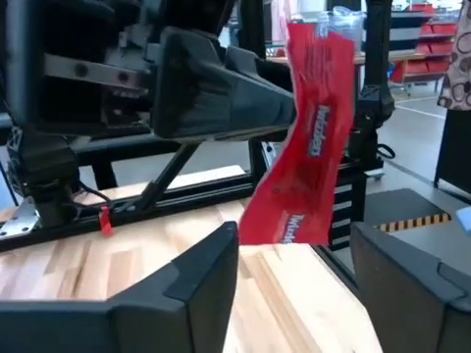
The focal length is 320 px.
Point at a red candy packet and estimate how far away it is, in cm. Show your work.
Position in the image: (287, 217)
Edges: (281, 243), (323, 36)
Span in the image = √((323 - 281)² + (243 - 36)²) = 211 px
Physical span ≈ 10.7 cm
Distance = focal length · physical span / span in the image = 320 · 10.7 / 211 = 16.2 cm
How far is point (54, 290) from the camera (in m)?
0.407
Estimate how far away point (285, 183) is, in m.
0.162
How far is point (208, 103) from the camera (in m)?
0.171
